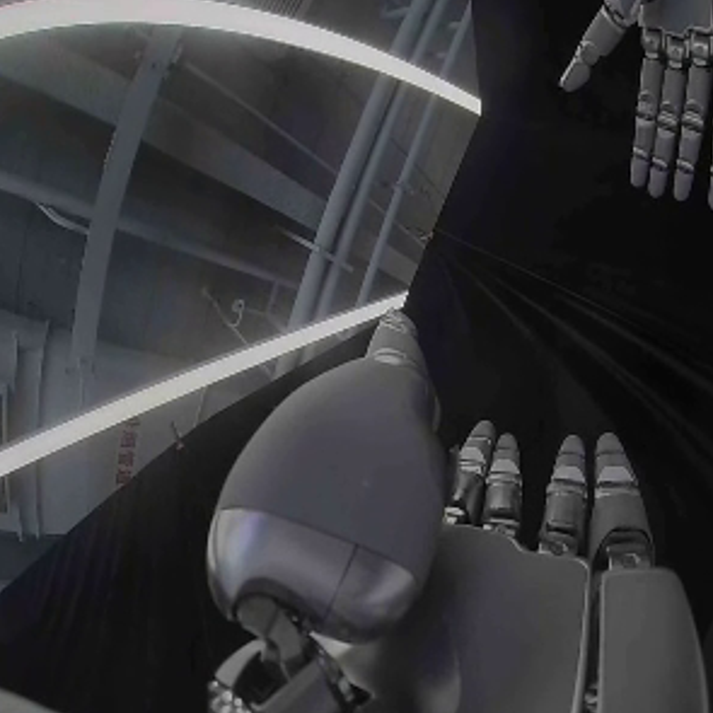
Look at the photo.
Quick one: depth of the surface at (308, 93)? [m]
About 2.123 metres.
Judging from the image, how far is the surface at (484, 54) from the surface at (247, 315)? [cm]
About 197.0 centimetres.
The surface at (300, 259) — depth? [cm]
About 255.6 centimetres.
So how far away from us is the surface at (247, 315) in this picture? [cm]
About 235.3 centimetres.
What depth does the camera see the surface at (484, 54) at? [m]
About 1.124 metres.
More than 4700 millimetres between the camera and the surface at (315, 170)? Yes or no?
No.
